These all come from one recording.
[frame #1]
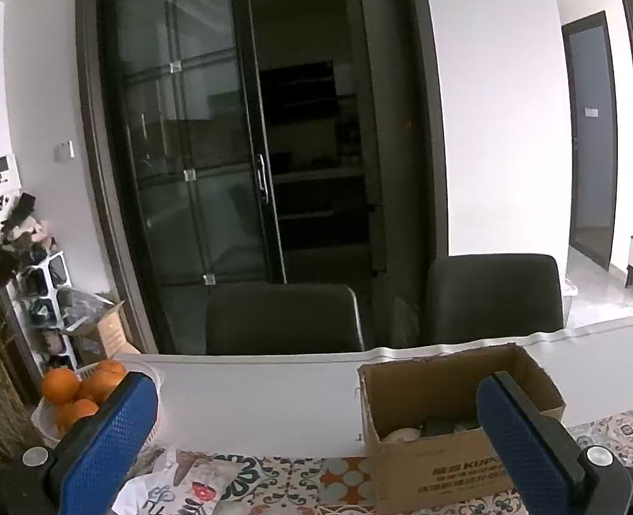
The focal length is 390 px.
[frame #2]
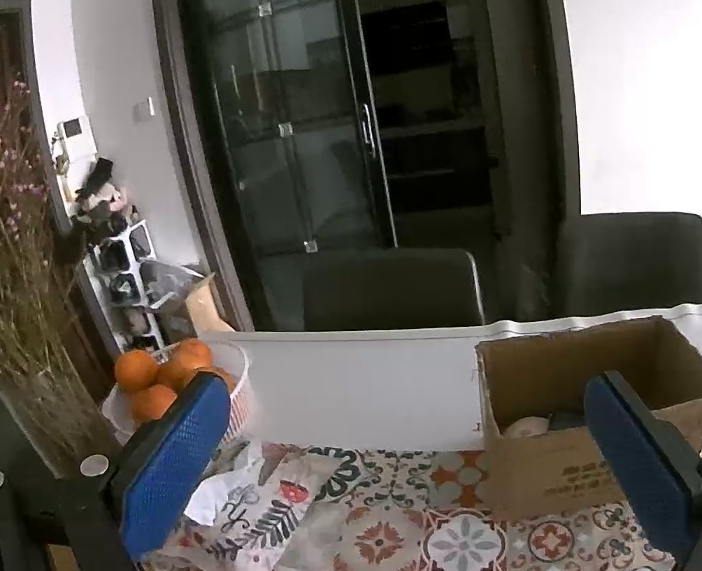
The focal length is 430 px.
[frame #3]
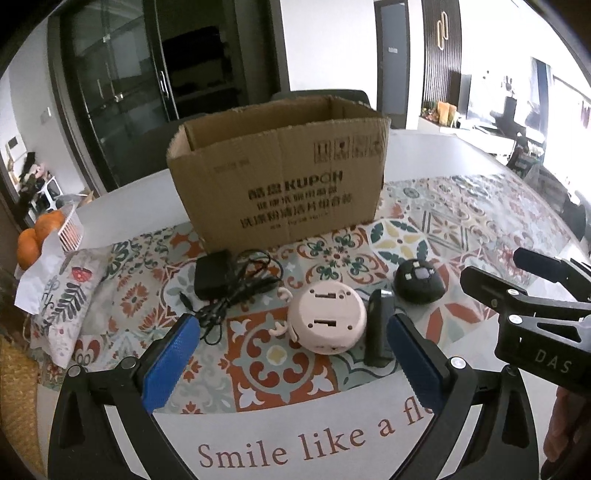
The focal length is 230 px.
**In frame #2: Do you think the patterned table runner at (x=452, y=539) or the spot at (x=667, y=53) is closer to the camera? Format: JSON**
{"estimate": "patterned table runner at (x=452, y=539)"}

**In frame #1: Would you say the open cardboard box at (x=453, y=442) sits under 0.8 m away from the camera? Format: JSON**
{"estimate": true}

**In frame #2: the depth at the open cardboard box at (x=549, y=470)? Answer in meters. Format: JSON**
{"estimate_m": 0.34}

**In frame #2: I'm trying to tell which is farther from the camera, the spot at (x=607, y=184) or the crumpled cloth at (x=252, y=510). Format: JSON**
{"estimate": "spot at (x=607, y=184)"}

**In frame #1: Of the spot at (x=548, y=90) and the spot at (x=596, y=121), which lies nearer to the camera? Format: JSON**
{"estimate": "spot at (x=548, y=90)"}

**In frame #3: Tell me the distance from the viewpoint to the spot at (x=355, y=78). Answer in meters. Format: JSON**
{"estimate_m": 1.11}

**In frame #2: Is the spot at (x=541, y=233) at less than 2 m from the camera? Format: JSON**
{"estimate": true}

